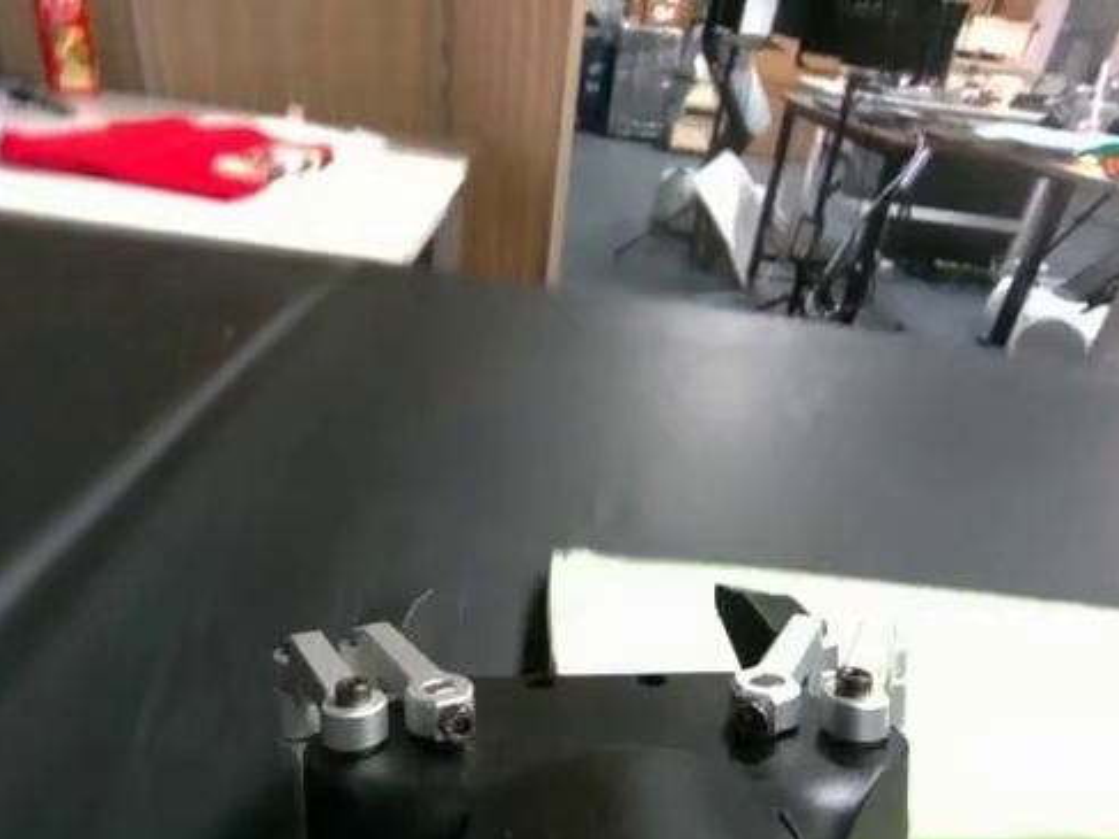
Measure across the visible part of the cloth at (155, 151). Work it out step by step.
Actual span ~ 25.9 cm
Edge pixels: (1, 133), (279, 167)
Span in pixels = sqrt((279 - 1)**2 + (167 - 133)**2) = 280 px
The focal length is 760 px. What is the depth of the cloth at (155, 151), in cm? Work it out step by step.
Distance from the camera = focal length * actual span / span in pixels = 760 * 25.9 / 280 = 70.3 cm
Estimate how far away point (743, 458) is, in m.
0.397
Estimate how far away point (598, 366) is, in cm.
47.0
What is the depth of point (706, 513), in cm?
35.0
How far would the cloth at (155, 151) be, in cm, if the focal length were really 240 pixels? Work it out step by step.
Distance from the camera = focal length * actual span / span in pixels = 240 * 25.9 / 280 = 22.2 cm
